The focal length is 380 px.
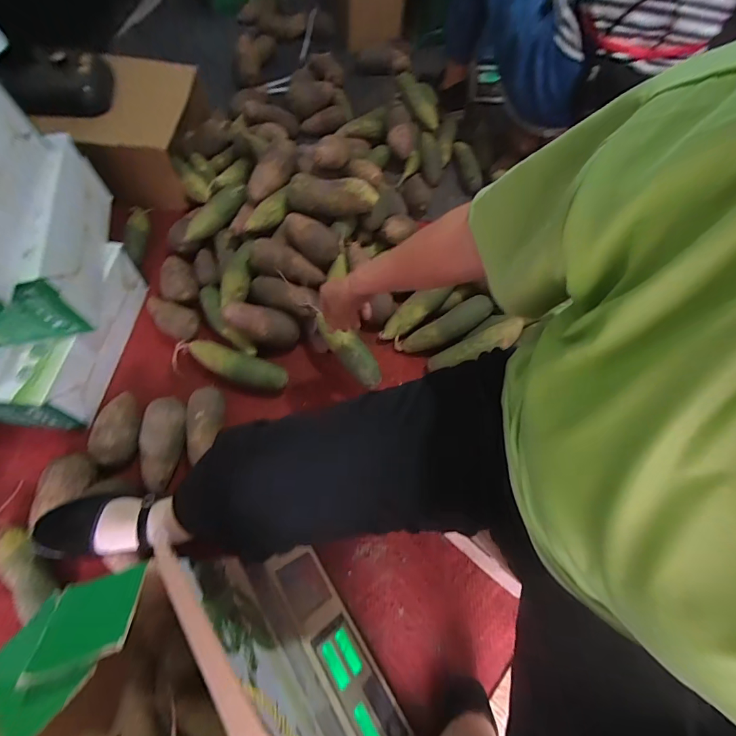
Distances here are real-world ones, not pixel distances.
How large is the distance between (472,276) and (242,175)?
79.5 cm

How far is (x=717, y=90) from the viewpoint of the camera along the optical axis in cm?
16.0

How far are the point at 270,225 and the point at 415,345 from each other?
0.41 meters

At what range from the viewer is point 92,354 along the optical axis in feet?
2.33

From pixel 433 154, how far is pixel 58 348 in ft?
3.40

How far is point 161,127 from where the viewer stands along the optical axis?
112.0cm

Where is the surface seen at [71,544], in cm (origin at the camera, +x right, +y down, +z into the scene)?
(-43.3, 25.6, 54.7)

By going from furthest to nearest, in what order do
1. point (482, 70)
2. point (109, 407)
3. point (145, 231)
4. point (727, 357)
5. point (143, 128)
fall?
point (482, 70), point (143, 128), point (145, 231), point (109, 407), point (727, 357)

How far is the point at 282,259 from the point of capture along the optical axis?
779 mm

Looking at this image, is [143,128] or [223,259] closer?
[223,259]

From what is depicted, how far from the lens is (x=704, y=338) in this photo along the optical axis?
0.17m

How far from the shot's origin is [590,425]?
227 mm

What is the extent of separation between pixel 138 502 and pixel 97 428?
0.552 feet

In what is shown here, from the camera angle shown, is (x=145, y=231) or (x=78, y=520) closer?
(x=78, y=520)

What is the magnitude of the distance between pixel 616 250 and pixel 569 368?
0.241ft

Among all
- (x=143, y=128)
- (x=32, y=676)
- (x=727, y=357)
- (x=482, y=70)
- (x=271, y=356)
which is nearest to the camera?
(x=727, y=357)

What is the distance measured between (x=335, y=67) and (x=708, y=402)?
153.3 cm

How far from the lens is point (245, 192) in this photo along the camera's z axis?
33.70 inches

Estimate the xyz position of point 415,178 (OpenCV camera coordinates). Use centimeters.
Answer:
(13.3, -52.8, 104.0)

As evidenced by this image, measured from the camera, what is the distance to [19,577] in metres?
0.56

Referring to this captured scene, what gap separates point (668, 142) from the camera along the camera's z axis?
0.17 m

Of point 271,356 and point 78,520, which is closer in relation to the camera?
point 78,520

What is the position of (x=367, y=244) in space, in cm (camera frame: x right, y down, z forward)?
(-0.2, -30.5, 92.3)
